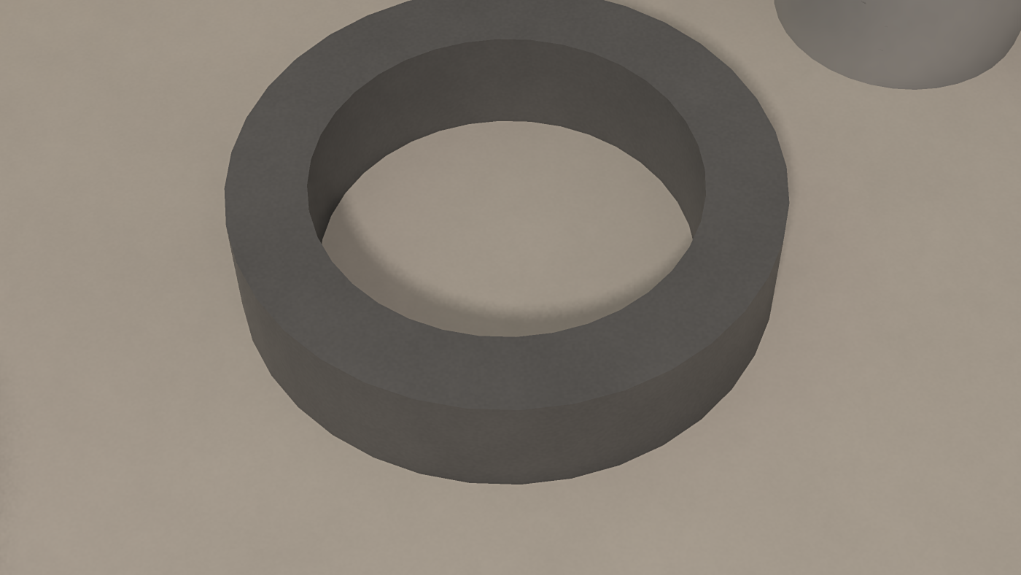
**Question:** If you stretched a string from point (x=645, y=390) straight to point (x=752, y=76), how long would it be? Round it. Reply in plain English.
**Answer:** Looks like 11 centimeters.

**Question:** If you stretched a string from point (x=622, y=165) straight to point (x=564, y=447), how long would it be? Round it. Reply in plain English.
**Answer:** Looks like 8 centimeters.

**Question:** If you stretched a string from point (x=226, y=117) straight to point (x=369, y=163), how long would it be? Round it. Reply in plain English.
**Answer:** Looks like 4 centimeters.

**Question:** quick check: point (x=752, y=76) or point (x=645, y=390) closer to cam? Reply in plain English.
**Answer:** Point (x=645, y=390).

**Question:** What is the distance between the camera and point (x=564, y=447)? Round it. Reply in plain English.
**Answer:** I'd estimate 31 centimeters.

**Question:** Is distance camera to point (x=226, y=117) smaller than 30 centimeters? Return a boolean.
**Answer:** false

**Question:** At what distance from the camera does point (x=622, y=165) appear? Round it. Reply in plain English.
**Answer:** Close to 36 centimeters.

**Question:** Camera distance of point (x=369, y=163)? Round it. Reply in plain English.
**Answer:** The depth is 36 centimeters.

